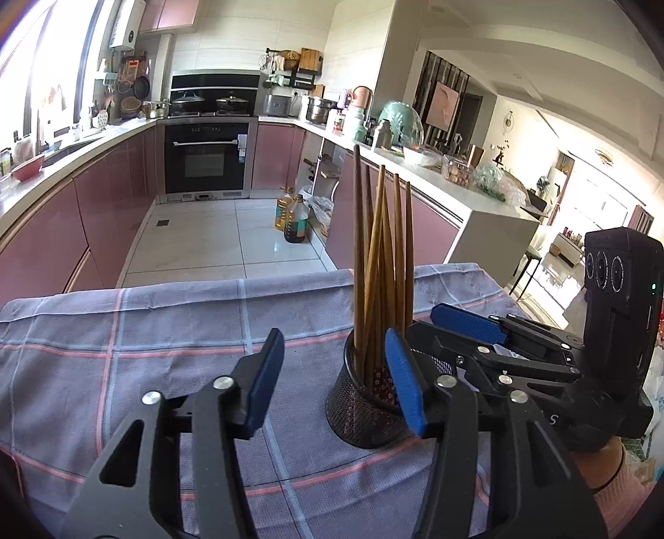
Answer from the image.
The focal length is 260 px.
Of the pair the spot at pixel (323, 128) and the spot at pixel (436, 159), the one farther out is the spot at pixel (323, 128).
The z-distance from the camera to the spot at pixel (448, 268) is 0.5 m.
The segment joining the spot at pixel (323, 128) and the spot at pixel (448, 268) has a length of 1.5 m.
